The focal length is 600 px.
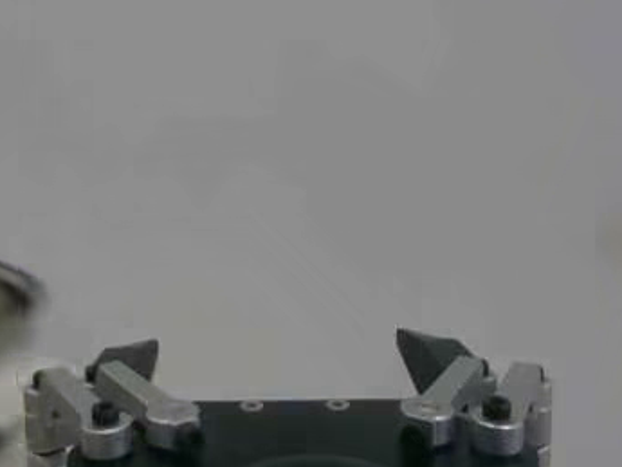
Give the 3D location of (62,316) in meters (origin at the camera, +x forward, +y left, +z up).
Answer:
(0.643, 0.279, -0.093)

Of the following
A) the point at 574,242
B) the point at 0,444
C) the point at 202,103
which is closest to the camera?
the point at 0,444

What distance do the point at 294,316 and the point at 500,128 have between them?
261 millimetres

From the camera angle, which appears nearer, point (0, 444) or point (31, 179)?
point (0, 444)

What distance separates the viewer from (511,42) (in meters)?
0.55

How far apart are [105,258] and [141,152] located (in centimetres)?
12.4

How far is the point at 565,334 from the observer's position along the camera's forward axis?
55.4cm

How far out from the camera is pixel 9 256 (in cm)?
67.7

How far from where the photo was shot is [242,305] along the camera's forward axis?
603 mm

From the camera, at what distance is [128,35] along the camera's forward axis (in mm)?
646

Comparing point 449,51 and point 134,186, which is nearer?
point 449,51

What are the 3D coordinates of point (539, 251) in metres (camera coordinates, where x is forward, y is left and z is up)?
(0.555, -0.203, -0.016)

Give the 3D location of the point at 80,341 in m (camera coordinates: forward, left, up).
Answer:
(0.636, 0.254, -0.119)

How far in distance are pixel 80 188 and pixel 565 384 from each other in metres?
0.54

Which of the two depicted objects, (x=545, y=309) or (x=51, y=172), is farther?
(x=51, y=172)

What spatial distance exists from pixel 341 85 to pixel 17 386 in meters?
0.41

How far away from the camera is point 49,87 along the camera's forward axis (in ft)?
2.21

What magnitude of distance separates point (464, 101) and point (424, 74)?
0.146 ft

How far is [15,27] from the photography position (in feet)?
2.24

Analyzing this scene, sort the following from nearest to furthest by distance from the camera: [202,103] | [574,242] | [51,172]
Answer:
[574,242]
[202,103]
[51,172]

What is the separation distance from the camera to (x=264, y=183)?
595 millimetres

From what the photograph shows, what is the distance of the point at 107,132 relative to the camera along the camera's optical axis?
0.66 meters

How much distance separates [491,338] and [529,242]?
9.3 centimetres
